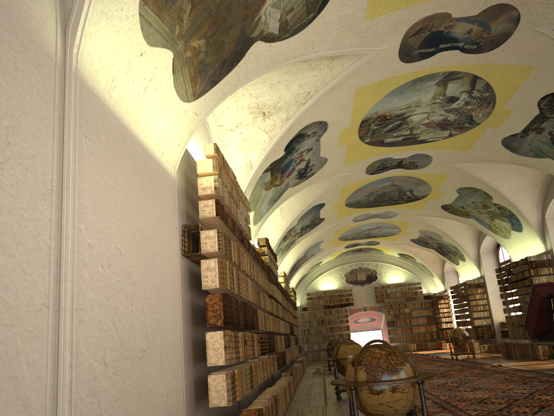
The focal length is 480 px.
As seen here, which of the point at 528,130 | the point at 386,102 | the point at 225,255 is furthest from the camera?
the point at 528,130

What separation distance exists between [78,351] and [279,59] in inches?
253

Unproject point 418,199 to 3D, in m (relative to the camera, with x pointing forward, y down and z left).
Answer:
(22.23, -0.86, -6.56)

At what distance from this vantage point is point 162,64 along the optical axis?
5.97 metres

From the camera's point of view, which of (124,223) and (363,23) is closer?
(124,223)

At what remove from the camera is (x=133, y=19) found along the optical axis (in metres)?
5.09

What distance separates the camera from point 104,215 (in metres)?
4.58

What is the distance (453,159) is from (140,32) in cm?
1427

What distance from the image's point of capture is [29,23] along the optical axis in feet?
12.4

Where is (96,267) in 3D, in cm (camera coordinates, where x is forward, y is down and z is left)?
(429, 45, 162)

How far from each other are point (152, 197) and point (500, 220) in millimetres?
18317

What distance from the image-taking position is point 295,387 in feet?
49.8

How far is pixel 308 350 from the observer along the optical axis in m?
34.6

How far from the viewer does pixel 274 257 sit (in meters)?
18.1

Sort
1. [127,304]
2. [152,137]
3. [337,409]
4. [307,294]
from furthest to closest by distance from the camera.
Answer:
[307,294]
[337,409]
[152,137]
[127,304]

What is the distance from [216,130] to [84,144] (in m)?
6.94

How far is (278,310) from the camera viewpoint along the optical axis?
57.1 ft

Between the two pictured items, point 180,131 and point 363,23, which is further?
point 363,23

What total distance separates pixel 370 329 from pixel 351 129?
89.3 feet

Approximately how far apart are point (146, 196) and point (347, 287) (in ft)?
104

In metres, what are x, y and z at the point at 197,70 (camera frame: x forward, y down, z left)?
(6.84, -2.10, 1.14)

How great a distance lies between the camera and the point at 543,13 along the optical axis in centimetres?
954

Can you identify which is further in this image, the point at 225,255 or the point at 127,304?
the point at 225,255
